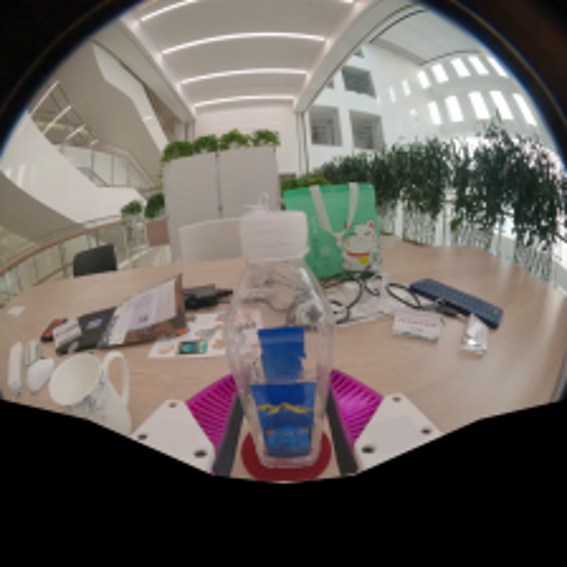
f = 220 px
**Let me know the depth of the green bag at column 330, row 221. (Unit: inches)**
21.6 in

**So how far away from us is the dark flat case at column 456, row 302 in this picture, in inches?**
14.2 in

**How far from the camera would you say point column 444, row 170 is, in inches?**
70.4 in

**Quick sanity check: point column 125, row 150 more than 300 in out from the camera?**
No

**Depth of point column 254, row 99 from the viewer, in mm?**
4868 mm

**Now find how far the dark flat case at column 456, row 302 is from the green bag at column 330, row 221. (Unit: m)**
0.370 m

